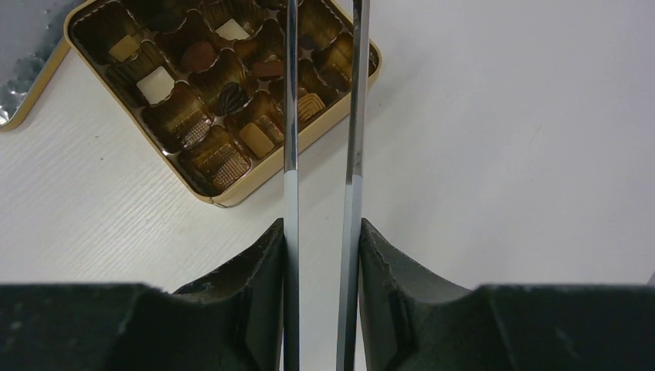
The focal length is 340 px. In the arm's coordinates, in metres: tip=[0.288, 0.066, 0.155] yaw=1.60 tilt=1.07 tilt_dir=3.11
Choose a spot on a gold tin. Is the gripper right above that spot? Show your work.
Gold tin: at (212, 127)
Spot straight below the gripper: (305, 235)
Offset right in the image ≈ -0.079 m
Offset up in the image ≈ 0.085 m
Image right, in the arm's axes = (cos(yaw), sin(yaw)) = (cos(1.60), sin(1.60)) = (-0.029, 1.000)
Image up, in the arm's axes = (-sin(yaw), cos(yaw)) = (-1.000, -0.029)
Move = offset right * image right + offset up * image up = -0.079 * (-0.029, 1.000) + 0.085 * (-1.000, -0.029) = (-0.083, -0.081) m
New position = tip + move = (0.288, 0.066) + (-0.083, -0.081) = (0.205, -0.015) m
Length of the move = sqrt((-0.083)^2 + (-0.081)^2) = 0.116 m
Lined up (within 0.02 m)? 0.116 >= 0.02, so no
